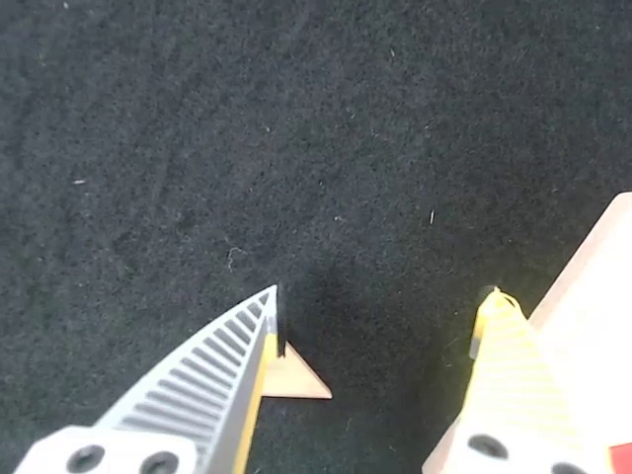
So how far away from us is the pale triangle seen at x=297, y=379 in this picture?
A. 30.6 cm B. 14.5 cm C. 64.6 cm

B

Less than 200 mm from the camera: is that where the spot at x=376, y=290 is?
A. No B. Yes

B

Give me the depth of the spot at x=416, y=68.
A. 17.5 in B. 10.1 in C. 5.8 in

C

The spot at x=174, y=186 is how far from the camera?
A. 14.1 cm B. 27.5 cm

A

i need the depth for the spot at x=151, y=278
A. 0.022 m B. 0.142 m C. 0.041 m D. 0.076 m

B

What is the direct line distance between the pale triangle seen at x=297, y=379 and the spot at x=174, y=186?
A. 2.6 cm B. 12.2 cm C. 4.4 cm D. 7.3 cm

D

